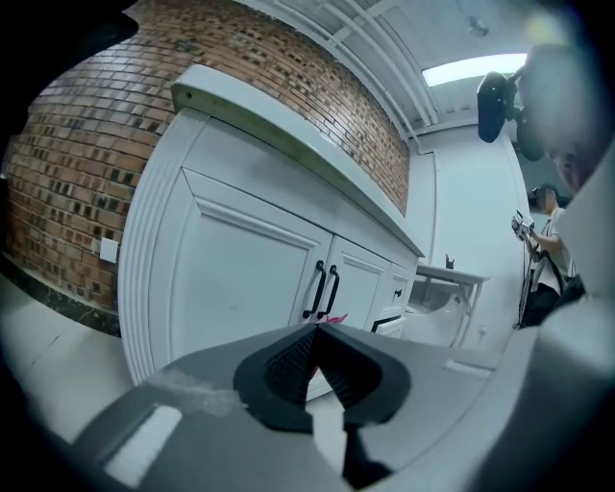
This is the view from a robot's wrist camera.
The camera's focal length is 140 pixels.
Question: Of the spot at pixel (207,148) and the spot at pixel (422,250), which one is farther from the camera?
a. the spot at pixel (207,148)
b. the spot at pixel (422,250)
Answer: b. the spot at pixel (422,250)

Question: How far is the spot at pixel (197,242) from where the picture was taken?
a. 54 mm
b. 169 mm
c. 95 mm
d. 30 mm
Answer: b. 169 mm

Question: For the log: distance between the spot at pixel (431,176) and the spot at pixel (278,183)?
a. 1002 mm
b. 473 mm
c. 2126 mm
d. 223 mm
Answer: c. 2126 mm

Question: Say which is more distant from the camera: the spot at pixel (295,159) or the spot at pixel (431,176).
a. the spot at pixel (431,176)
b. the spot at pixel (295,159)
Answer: a. the spot at pixel (431,176)

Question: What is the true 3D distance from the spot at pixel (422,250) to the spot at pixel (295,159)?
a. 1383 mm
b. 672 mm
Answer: b. 672 mm

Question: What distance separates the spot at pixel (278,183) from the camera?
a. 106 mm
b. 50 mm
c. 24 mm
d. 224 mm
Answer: d. 224 mm

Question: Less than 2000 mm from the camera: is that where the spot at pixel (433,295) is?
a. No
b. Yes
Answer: b. Yes

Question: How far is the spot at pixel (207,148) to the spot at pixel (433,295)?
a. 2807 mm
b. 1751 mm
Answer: b. 1751 mm

